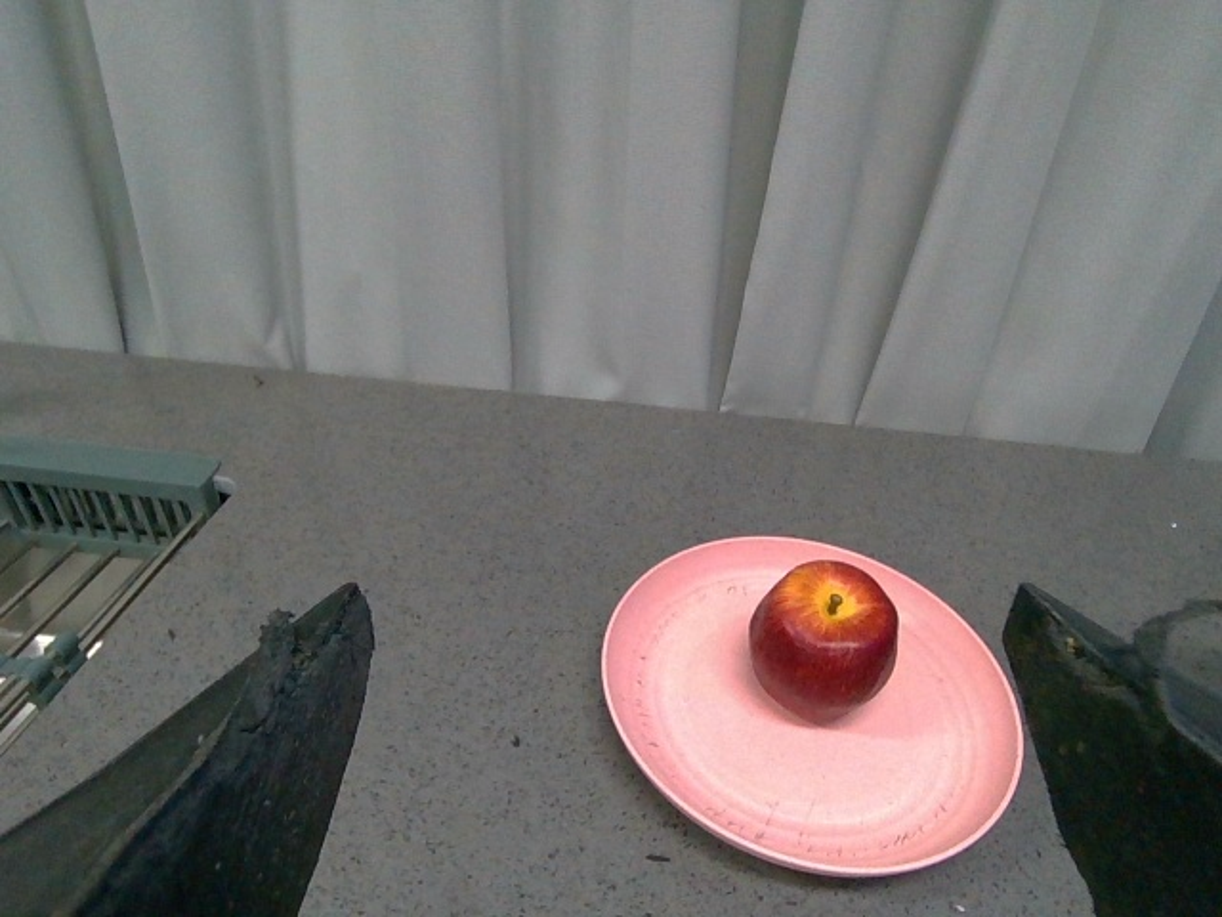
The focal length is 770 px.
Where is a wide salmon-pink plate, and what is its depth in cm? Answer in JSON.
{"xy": [884, 791], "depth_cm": 39.0}
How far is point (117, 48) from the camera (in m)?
0.60
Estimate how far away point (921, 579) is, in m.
0.54
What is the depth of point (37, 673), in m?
0.46
